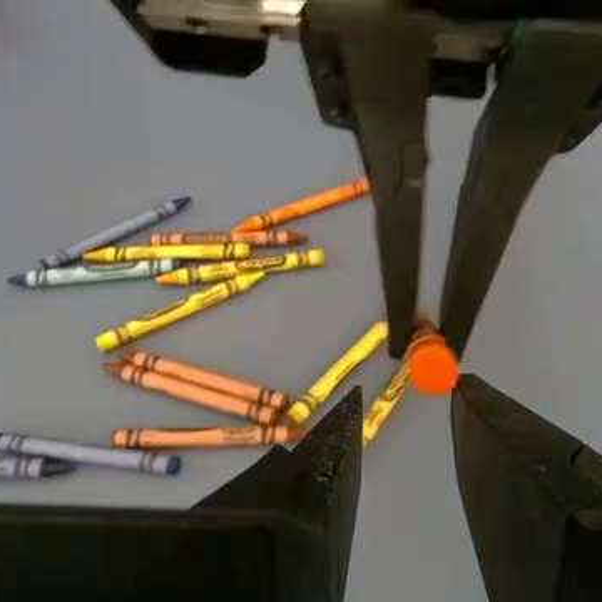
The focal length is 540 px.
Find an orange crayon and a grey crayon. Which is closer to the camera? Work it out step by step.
Orange crayon: pixel (154, 382), depth ≈ 26.0 cm
Grey crayon: pixel (168, 208), depth ≈ 32.3 cm
Comparison: 26.0 < 32.3
Answer: orange crayon
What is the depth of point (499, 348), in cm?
28.1
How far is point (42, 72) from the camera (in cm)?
40.3
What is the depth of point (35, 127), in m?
0.37
